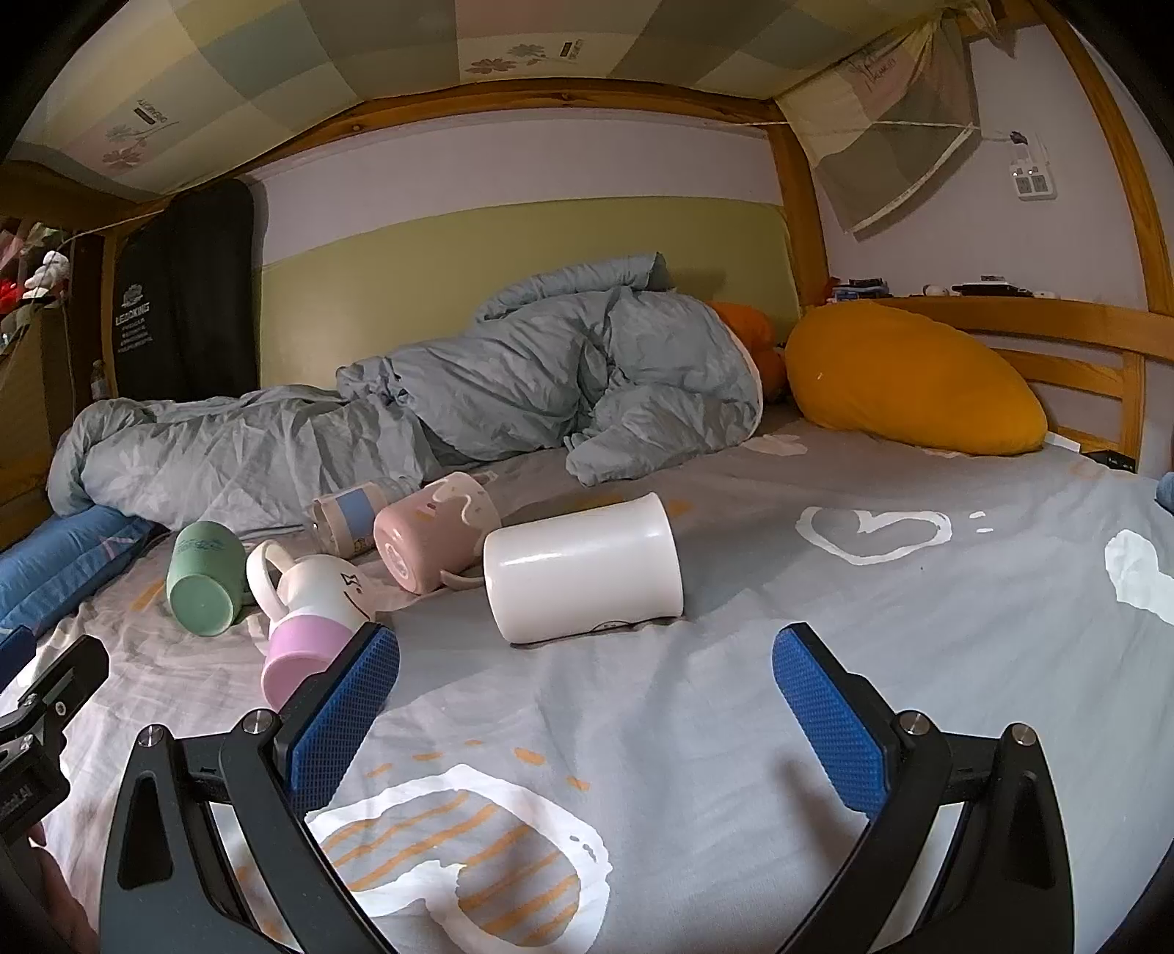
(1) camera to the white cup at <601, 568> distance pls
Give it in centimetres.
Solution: It's 25.1 centimetres away.
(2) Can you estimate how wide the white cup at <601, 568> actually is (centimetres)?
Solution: 7.1 centimetres
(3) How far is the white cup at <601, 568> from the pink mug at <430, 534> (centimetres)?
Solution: Around 16.4 centimetres, point to point.
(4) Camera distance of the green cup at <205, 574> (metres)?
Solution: That's 0.287 metres.
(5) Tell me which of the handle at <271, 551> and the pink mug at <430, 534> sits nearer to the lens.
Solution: The handle, by the look of it.
